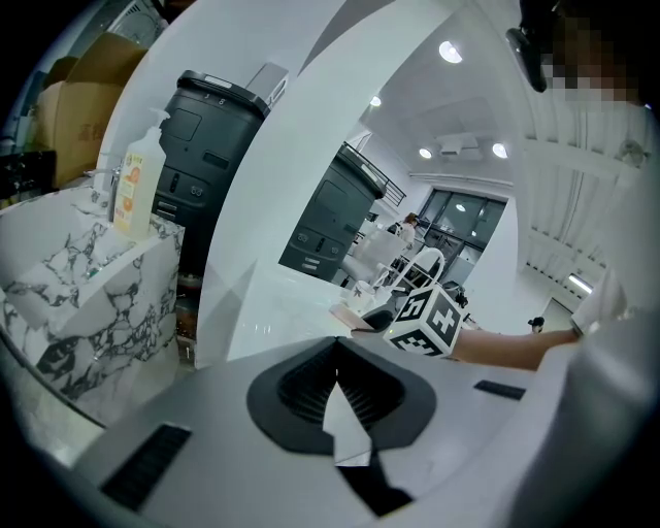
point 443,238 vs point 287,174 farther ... point 443,238
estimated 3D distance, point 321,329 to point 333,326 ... 5.2 centimetres
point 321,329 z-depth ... 38.0 centimetres
